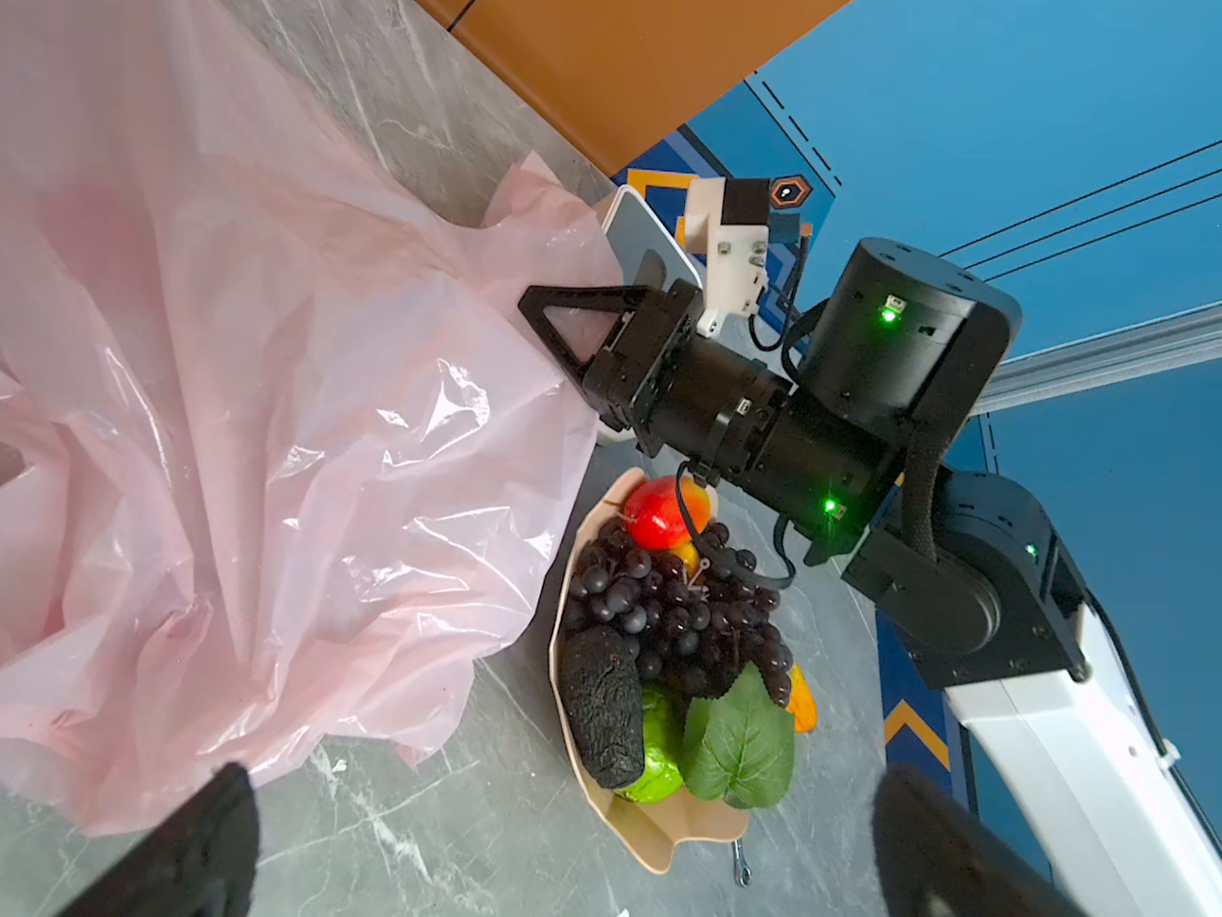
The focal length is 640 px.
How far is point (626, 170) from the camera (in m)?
0.662
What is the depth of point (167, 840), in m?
0.075
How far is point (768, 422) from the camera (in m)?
0.295
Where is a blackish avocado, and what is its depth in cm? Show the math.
Pixel: (602, 689)
Endpoints: (568, 718), (641, 698)
Span in the image = sqrt((641 - 568)^2 + (718 - 698)^2) = 76 px
Physical span ≈ 4.6 cm
Distance from the camera = focal length * physical span / span in the image = 640 * 4.6 / 76 = 38.7 cm
